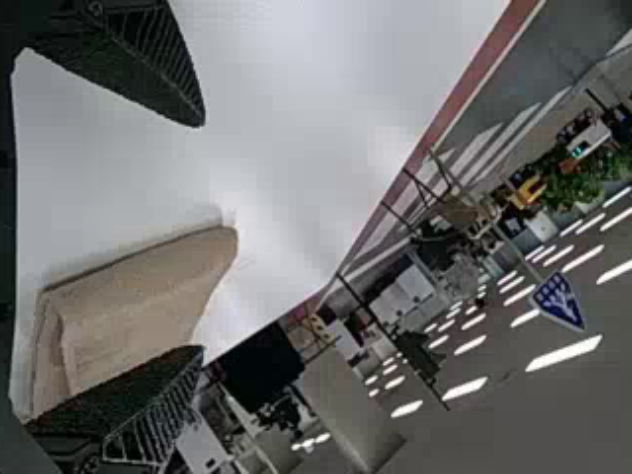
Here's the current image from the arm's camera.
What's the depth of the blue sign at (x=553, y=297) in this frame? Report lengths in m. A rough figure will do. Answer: Around 3.50 m.
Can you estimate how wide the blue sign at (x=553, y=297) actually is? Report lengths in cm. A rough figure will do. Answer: Maybe 44 cm.
